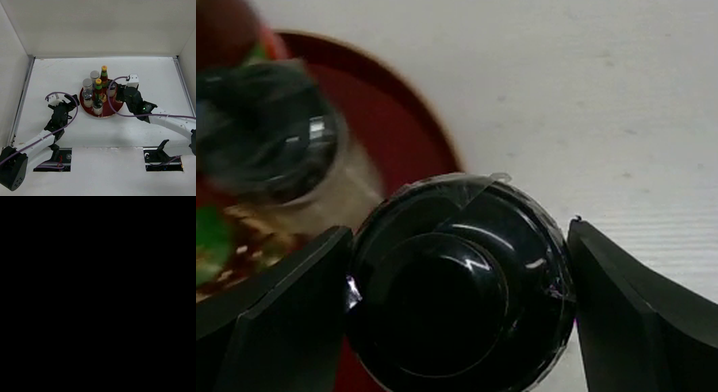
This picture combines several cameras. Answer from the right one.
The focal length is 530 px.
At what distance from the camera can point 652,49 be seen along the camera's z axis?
1.140ft

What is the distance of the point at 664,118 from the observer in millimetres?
332

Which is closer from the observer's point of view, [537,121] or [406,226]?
[406,226]

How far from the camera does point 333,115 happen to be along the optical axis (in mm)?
242

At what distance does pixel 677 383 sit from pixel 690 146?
289mm

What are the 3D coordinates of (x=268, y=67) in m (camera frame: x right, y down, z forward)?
(-0.085, -0.059, 0.241)

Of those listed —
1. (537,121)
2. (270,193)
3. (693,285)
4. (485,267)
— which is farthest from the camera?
(537,121)

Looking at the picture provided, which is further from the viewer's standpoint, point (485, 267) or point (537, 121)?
point (537, 121)

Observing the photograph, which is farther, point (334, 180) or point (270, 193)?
point (334, 180)

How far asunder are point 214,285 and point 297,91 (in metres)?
0.146

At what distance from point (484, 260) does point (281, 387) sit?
0.147 feet

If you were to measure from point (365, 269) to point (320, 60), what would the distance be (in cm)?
27.2

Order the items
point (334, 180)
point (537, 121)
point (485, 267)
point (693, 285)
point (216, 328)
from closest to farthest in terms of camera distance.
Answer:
1. point (216, 328)
2. point (485, 267)
3. point (334, 180)
4. point (693, 285)
5. point (537, 121)

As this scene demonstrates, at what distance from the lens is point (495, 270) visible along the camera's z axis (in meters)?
0.112

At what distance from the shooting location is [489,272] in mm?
112

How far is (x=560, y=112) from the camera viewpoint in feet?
1.119

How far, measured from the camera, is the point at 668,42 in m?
0.348

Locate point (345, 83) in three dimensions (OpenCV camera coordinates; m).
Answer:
(-0.075, -0.077, 0.360)

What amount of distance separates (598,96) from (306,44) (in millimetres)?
197

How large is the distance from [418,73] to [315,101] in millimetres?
138

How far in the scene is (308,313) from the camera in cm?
11.1

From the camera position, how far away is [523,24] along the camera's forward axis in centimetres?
36.4

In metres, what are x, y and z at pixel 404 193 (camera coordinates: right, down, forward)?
(-0.013, -0.001, 0.130)
